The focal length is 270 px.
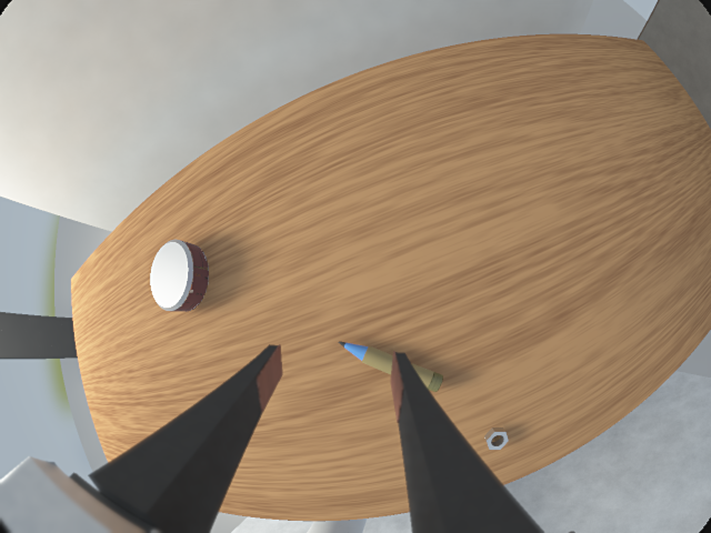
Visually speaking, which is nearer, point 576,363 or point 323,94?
point 576,363

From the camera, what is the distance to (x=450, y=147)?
245mm

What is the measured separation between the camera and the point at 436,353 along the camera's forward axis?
221 mm

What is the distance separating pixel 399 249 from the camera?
0.794ft

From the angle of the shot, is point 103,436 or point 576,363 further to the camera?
point 103,436

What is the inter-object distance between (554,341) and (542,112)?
0.826 ft

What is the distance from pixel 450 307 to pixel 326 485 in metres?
0.228

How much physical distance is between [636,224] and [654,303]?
3.62 inches

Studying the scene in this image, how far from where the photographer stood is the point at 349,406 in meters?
0.230

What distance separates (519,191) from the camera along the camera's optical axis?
22.3 centimetres

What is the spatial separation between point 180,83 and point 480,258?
1.770 feet

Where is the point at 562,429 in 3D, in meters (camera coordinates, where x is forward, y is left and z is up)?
(0.177, -0.204, -0.160)

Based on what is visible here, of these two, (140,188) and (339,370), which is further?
(140,188)

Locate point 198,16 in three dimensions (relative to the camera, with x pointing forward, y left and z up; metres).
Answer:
(0.230, 0.236, 0.375)

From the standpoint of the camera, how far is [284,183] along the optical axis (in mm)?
281

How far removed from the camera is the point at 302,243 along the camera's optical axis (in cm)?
26.4

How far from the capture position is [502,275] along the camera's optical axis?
217 millimetres
